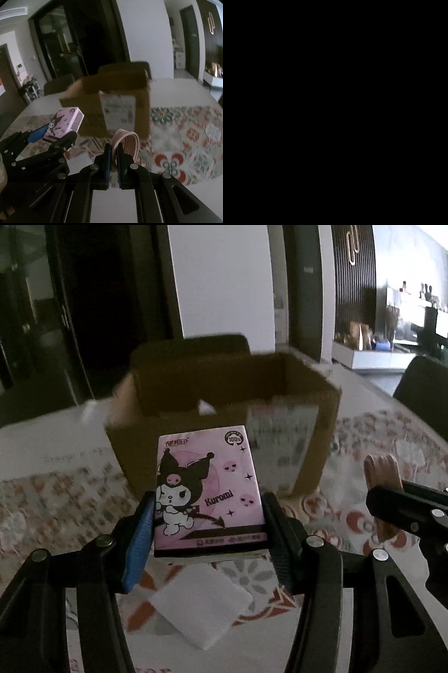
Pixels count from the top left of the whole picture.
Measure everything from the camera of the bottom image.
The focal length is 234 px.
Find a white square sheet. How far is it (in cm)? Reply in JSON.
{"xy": [204, 608], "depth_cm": 18.9}
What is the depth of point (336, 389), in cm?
20.7
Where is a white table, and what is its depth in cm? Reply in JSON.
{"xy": [21, 453], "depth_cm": 45.2}
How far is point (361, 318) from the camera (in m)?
2.061
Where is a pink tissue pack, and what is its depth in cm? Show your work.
Pixel: (207, 490)
Edge pixels: (156, 498), (258, 485)
Span in the image = sqrt((258 - 156)^2 + (498 - 485)^2) = 103 px
Physical span ≈ 5.0 cm
Depth = focal length * physical span / span in the image = 234 * 5.0 / 103 = 11.4 cm
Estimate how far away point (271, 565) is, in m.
0.222
